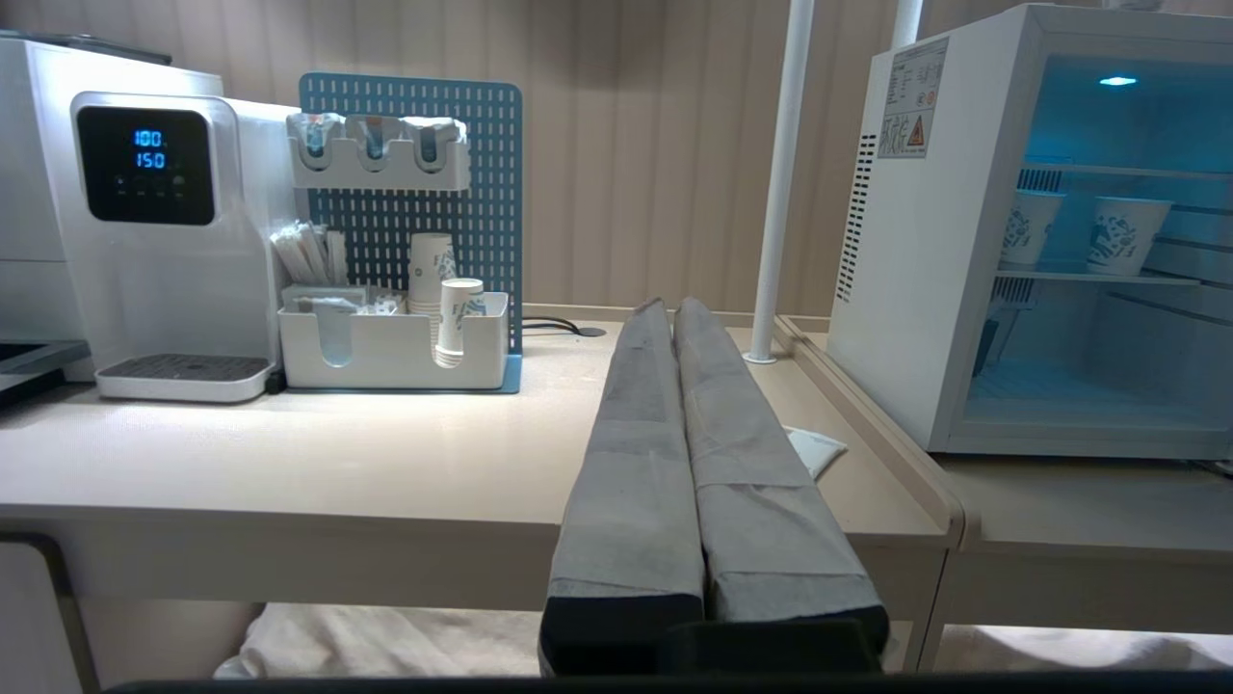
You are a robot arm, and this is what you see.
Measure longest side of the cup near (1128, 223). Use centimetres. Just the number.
8.8
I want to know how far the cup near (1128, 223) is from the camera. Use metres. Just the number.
0.732
